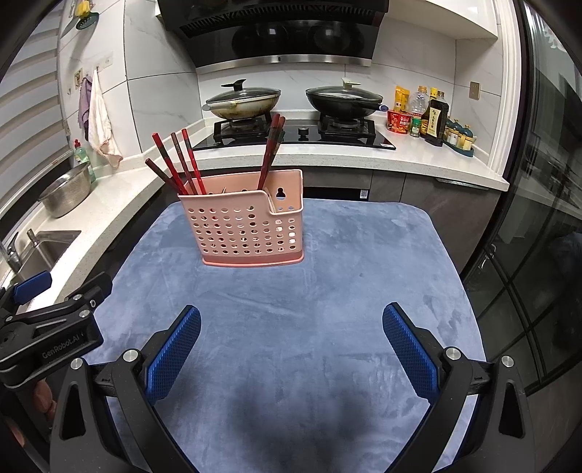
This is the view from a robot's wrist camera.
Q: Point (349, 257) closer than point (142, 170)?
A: yes
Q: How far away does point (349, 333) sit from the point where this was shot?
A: 28.8 cm
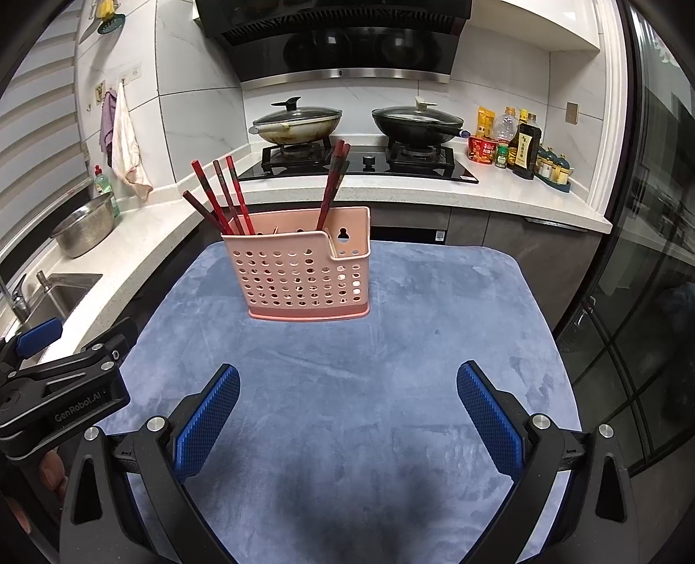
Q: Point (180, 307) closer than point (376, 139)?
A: yes
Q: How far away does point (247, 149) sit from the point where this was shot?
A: 107.7 cm
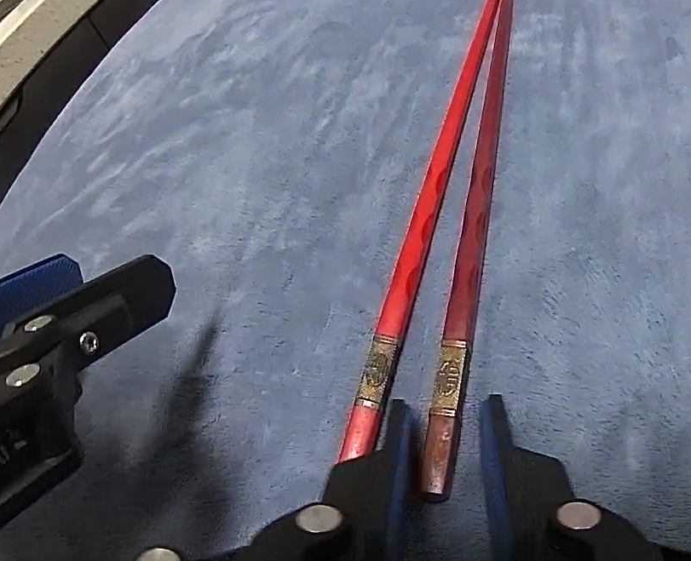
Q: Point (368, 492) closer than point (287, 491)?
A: yes
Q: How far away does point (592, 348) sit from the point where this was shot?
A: 12.0 cm
